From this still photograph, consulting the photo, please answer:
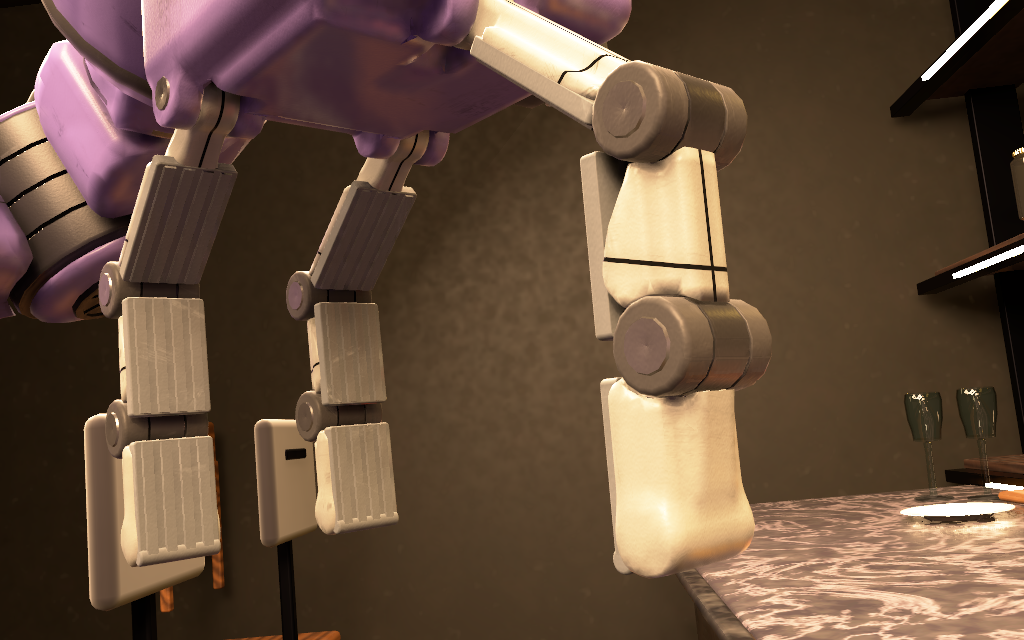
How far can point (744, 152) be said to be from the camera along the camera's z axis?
11.935ft

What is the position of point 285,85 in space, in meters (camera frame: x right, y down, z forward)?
(-0.049, -0.051, 0.197)

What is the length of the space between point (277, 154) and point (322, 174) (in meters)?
0.211

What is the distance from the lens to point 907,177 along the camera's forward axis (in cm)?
358.0

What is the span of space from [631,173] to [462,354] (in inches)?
137.51

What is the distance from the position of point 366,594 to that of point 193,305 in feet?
11.490

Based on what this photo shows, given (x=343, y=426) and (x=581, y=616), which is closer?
(x=343, y=426)

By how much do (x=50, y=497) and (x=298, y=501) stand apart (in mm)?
1791

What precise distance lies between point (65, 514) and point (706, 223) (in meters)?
4.042

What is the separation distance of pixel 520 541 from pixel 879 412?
57.48 inches

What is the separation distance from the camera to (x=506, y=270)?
143.68 inches

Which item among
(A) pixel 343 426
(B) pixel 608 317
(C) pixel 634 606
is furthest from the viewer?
(C) pixel 634 606

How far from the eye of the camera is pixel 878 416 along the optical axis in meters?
3.480

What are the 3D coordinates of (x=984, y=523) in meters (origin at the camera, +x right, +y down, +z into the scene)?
(1.011, 0.435, 1.951)

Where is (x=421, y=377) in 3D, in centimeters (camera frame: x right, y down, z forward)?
(-36.0, 22.8, 362.3)

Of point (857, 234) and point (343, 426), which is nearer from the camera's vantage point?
point (343, 426)

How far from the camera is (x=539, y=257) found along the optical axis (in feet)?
11.963

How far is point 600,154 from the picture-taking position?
145 mm

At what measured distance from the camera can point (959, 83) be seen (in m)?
3.353

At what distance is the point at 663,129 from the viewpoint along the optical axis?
0.440ft

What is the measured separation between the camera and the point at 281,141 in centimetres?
378.1

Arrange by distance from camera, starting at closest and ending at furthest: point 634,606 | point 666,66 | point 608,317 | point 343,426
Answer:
1. point 608,317
2. point 343,426
3. point 634,606
4. point 666,66

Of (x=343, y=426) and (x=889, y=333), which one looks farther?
(x=889, y=333)
